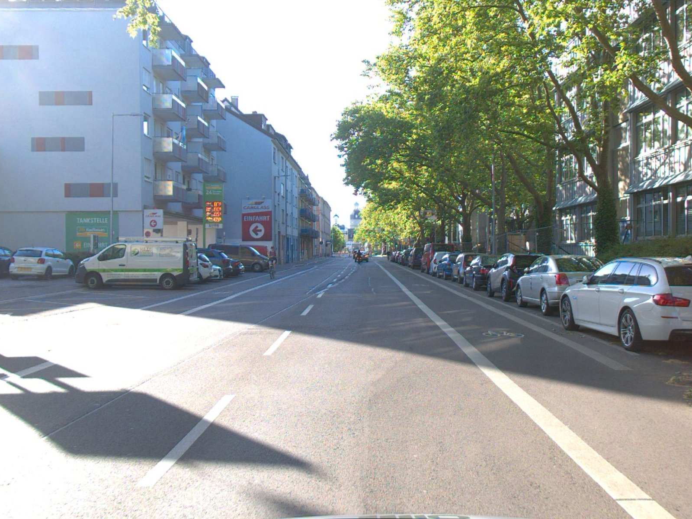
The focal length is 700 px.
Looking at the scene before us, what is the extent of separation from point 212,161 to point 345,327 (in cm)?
5498

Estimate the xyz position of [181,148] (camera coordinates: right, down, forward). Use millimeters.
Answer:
(-11574, -7397, 49609)

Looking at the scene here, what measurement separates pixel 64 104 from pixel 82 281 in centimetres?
2037

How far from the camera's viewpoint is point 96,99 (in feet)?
150

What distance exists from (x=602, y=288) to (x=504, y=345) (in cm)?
221

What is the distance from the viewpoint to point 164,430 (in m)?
6.29

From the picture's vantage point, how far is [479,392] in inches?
309

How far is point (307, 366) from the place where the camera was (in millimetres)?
9534

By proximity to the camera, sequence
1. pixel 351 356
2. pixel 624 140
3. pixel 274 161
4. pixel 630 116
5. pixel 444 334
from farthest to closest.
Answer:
pixel 274 161
pixel 624 140
pixel 630 116
pixel 444 334
pixel 351 356

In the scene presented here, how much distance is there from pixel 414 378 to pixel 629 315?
454 centimetres

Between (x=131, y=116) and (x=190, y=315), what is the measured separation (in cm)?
3146

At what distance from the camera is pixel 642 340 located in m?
10.9

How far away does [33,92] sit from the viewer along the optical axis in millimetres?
45332

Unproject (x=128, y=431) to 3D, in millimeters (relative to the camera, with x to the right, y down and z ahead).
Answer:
(-1906, 1441, 6227)

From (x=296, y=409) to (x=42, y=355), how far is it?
615 centimetres

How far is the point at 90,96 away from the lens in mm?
45734

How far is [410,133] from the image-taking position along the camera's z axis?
43531 mm

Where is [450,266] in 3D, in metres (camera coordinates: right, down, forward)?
(5.70, 0.34, 37.87)

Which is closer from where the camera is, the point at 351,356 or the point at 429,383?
the point at 429,383

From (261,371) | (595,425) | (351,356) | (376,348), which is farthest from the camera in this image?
(376,348)

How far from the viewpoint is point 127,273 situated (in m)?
29.6
